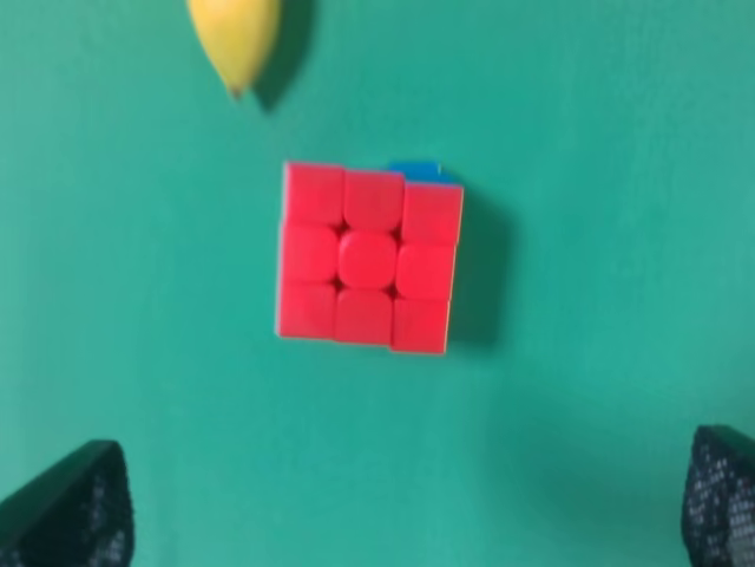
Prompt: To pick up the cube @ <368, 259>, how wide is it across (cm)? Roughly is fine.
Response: Approx. 6cm

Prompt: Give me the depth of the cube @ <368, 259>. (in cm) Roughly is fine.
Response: Approx. 24cm

